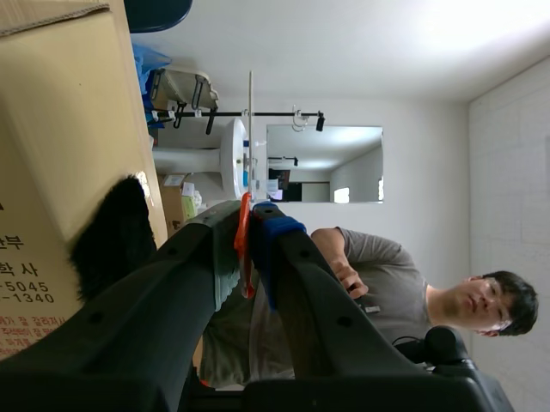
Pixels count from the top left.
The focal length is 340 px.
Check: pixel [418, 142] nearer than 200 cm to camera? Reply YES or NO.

NO

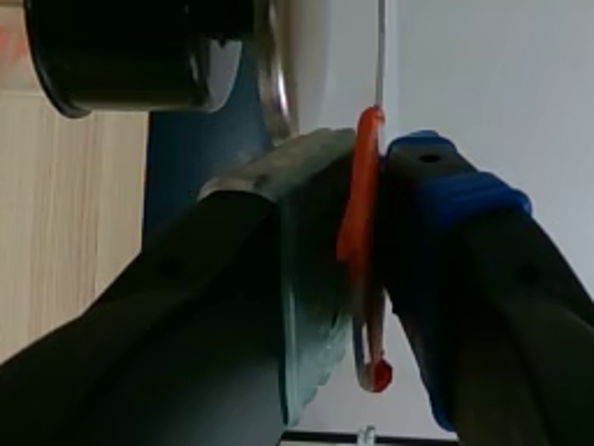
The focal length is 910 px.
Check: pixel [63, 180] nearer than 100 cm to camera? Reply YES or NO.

YES

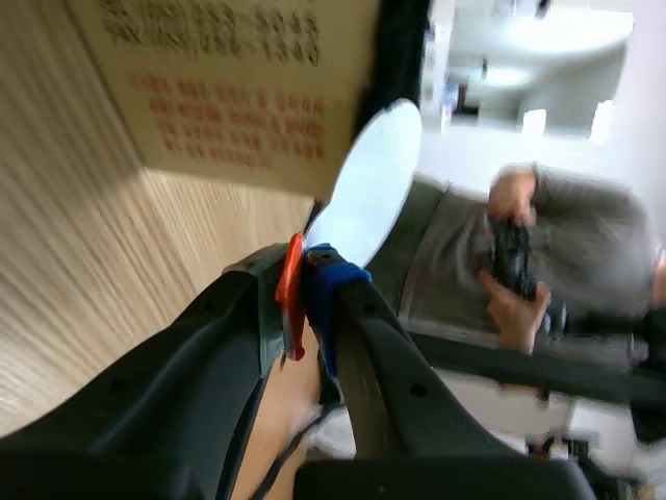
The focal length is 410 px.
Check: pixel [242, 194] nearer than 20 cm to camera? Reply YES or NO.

NO

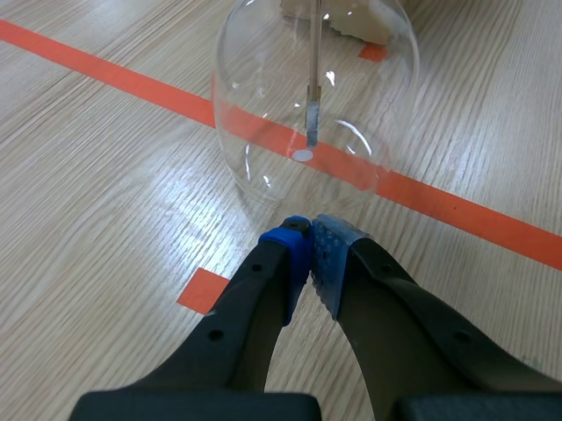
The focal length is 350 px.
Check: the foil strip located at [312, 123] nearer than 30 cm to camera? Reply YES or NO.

YES

